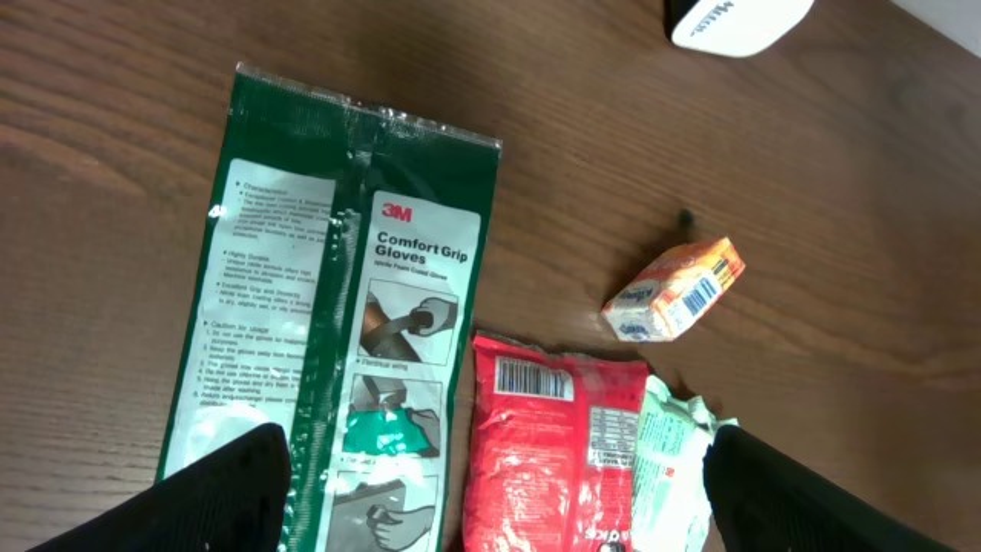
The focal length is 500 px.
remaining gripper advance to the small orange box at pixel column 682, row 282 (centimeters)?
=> 18.0 cm.
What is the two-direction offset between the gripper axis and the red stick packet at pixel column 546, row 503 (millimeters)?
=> Right: 28 mm, down: 148 mm.
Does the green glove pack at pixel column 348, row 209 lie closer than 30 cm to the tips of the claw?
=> Yes.
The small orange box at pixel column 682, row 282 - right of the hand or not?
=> Yes.
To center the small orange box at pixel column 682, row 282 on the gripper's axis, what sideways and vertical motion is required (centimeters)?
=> Right: 10.7 cm, down: 5.4 cm.
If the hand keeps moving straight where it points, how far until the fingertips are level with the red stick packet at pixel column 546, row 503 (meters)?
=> 0.110 m.
